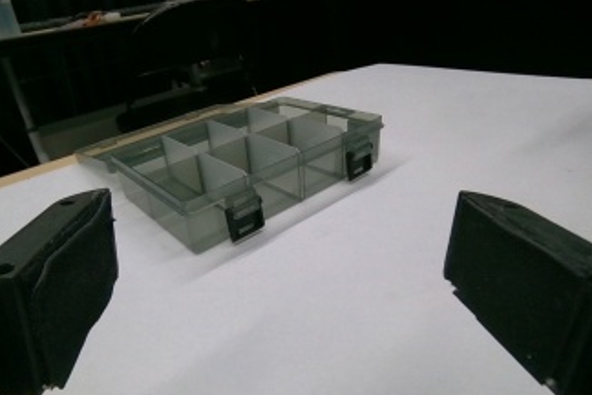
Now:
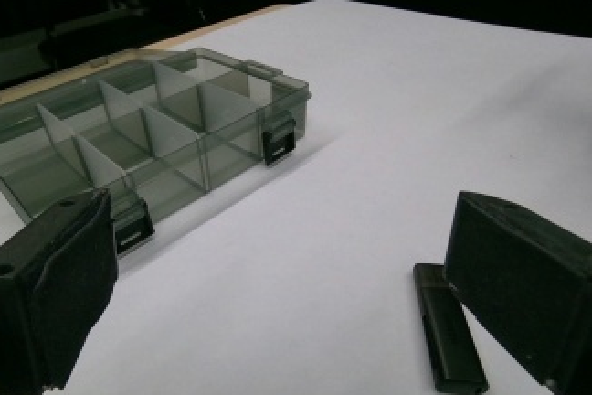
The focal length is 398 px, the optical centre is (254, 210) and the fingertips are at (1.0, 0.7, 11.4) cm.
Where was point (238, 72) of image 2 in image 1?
[316, 113]
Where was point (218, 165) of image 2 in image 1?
[309, 180]
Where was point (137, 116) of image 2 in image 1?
[242, 142]
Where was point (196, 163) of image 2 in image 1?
[295, 173]
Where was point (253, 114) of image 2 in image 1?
[338, 137]
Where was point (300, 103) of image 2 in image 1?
[375, 131]
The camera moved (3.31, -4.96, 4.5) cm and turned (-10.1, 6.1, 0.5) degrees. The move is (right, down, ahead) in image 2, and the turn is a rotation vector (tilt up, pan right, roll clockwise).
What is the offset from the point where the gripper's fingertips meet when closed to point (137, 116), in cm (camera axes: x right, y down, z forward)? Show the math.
Match in image 1: (242, 142)
Lens distortion: small
Corrected for the turn = (242, 142) rotated by (10.1, -6.1, -0.5) degrees = (197, 66)
Shift in x = 197 - 137 = 60 px
Pixels from centre = 197 - 254 = -57 px
Depth = (focal length * move right - pixels from centre * move ahead) / shift = (398 * 3.31 - (-57) * 4.5) / 60 = (1317.38 - (-256.5)) / 60 = 1573.88 / 60 = 26.2 cm
Right of the camera = (x - centre x) * depth / focal length = (137 - 254) * 26.2 / 398 = -7.7 cm
Down from the camera = (y - centre y) * depth / focal length = (116 - 210) * 26.2 / 398 = -6.2 cm
From the fingertips = (right, down, depth) - fingertips = (-7.7, -6.2, 26.2) - (1.0, 0.7, 11.4) = (-8.7, -6.9, 14.8) cm
Between the fingers? no
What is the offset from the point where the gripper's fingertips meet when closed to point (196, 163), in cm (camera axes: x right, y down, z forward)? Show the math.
Match in image 1: (295, 173)
Lens distortion: small
Corrected for the turn = (295, 173) rotated by (10.1, -6.1, -0.5) degrees = (252, 100)
Shift in y = 100 - 163 = -63 px
Pixels from centre = 100 - 210 = -110 px
Depth = (focal length * move down - pixels from centre * move ahead) / shift = (398 * (-4.96) - (-110) * 4.5) / (-63) = (-1974.08 - (-495)) / (-63) = -1479.08 / (-63) = 23.5 cm
Right of the camera = (x - centre x) * depth / focal length = (196 - 254) * 23.5 / 398 = -3.4 cm
Down from the camera = (y - centre y) * depth / focal length = (163 - 210) * 23.5 / 398 = -2.8 cm
From the fingertips = (right, down, depth) - fingertips = (-3.4, -2.8, 23.5) - (1.0, 0.7, 11.4) = (-4.4, -3.5, 12.1) cm
Between the fingers? no
